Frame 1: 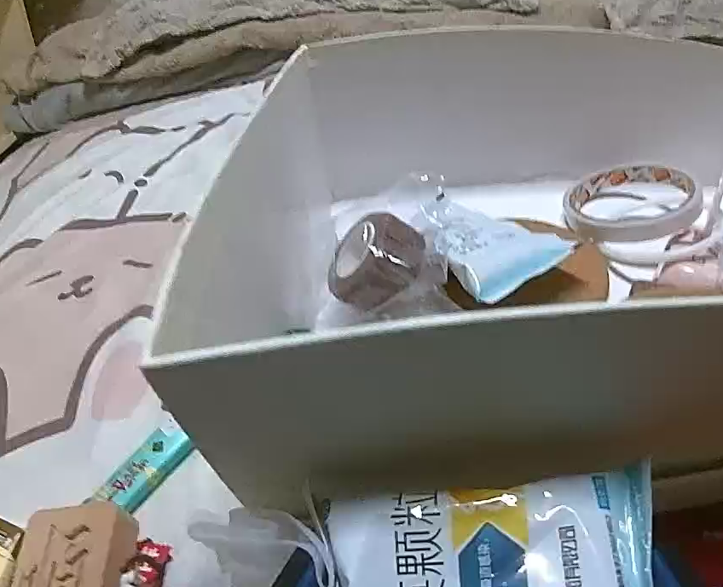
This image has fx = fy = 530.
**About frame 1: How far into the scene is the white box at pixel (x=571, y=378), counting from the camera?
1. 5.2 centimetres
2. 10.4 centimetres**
2.

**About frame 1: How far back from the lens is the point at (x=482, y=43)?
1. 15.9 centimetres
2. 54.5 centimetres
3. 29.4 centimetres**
3.

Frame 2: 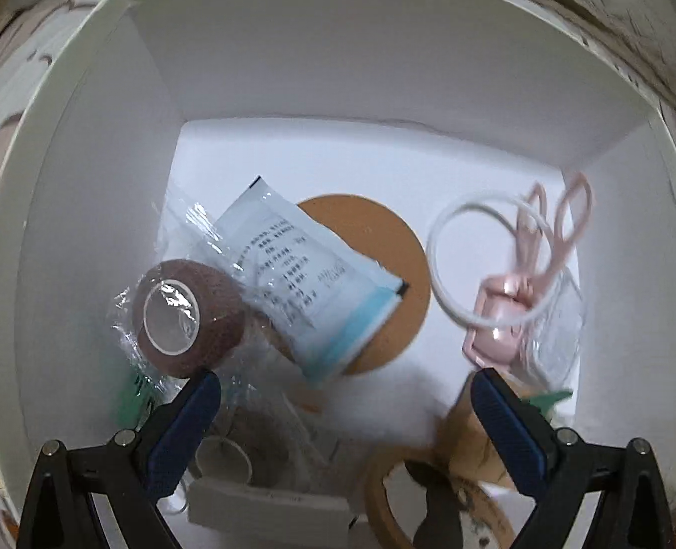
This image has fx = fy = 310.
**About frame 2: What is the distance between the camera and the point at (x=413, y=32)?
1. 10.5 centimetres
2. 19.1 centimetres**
1.

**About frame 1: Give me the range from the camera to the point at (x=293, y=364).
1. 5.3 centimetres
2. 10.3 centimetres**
2.

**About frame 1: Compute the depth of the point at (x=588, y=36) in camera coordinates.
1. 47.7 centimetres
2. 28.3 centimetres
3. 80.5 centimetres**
2.

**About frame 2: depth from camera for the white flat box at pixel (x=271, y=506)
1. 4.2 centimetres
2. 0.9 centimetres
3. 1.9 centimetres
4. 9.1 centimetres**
4.

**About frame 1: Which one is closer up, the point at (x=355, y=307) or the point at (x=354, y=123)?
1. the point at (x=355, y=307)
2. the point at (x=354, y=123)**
1.

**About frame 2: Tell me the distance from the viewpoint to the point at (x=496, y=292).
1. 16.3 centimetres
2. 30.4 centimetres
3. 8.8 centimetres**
1.

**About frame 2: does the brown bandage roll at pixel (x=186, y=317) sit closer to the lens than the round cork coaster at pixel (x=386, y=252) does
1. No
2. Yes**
2.

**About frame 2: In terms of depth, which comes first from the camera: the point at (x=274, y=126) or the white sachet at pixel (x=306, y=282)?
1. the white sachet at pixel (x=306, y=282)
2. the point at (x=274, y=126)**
1.

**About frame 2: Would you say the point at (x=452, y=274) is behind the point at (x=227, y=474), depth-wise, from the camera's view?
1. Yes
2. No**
1.

